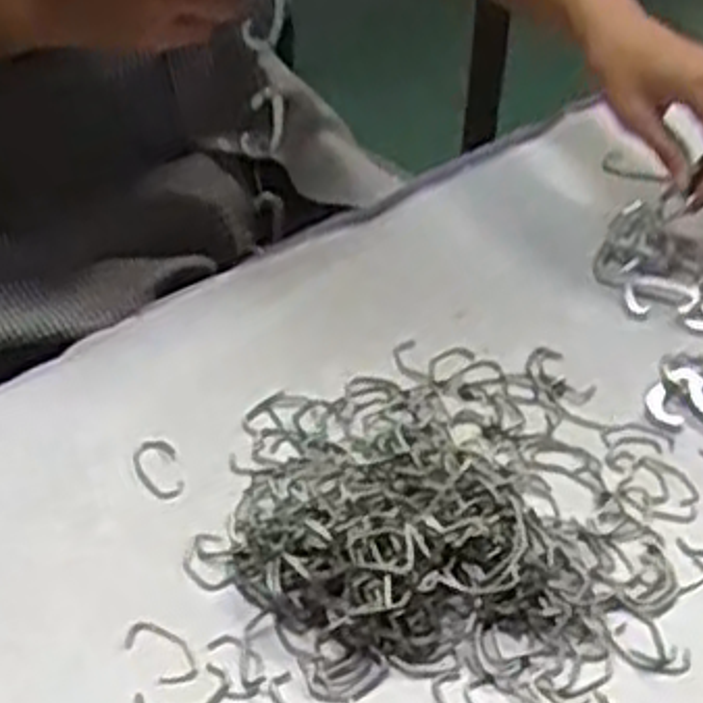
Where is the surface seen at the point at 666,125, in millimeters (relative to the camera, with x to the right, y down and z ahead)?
(169, -120, 686)

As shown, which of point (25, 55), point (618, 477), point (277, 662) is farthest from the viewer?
point (25, 55)

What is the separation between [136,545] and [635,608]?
20.3 centimetres

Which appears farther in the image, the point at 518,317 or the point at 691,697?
the point at 518,317

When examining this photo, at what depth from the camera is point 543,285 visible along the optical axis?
664mm

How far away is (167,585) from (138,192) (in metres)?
0.314

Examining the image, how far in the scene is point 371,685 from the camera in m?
0.457

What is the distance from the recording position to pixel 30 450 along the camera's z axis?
545 millimetres

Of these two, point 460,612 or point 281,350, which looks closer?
point 460,612

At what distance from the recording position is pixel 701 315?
0.652 metres

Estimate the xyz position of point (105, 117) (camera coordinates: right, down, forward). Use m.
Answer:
(-0.145, -0.137, 0.756)

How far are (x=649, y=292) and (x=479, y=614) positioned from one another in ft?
0.821

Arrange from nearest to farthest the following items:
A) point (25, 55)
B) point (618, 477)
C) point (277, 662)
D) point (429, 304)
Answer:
point (277, 662), point (618, 477), point (429, 304), point (25, 55)

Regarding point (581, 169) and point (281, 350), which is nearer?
point (281, 350)

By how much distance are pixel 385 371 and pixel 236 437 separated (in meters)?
0.086

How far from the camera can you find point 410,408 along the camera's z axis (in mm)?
578

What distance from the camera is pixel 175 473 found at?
1.776 ft

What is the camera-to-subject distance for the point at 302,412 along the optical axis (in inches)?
22.65

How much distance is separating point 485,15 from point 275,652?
1.041 m

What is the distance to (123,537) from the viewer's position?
51.1cm

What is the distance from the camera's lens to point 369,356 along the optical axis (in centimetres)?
61.0

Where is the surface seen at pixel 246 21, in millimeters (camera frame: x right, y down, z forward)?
(-52, -161, 635)

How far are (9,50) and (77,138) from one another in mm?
107
